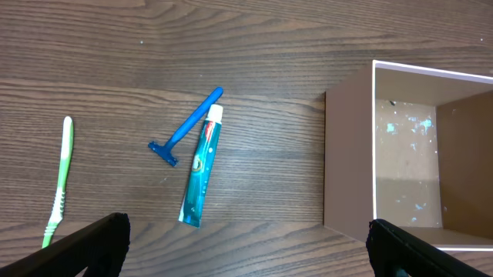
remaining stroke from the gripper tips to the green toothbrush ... 183 mm.
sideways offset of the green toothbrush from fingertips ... Left 206 mm.
